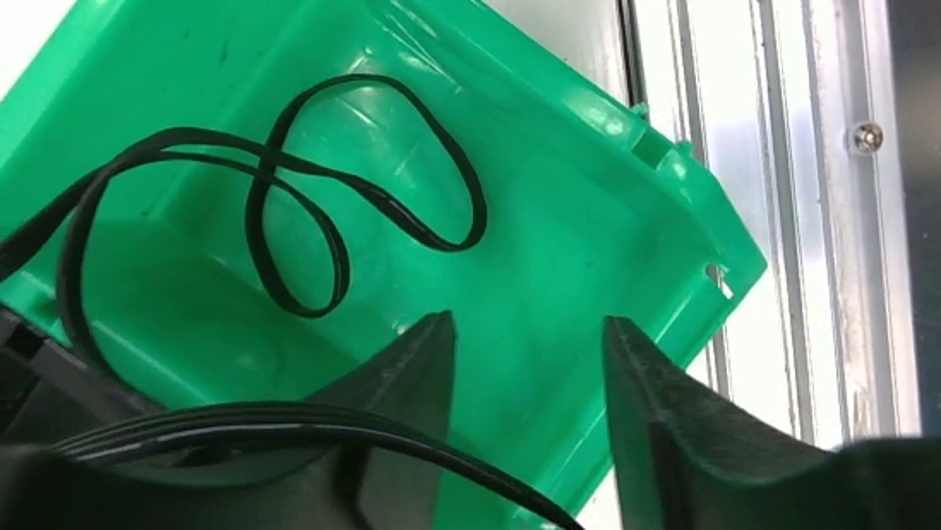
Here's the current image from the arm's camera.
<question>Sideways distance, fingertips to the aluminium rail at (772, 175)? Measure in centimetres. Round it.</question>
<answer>8 to the right</answer>
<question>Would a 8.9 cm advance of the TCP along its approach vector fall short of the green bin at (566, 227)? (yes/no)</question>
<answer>No</answer>
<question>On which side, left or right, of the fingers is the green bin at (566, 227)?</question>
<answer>right</answer>
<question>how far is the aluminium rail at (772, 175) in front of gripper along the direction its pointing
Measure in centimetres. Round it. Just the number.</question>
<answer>9</answer>
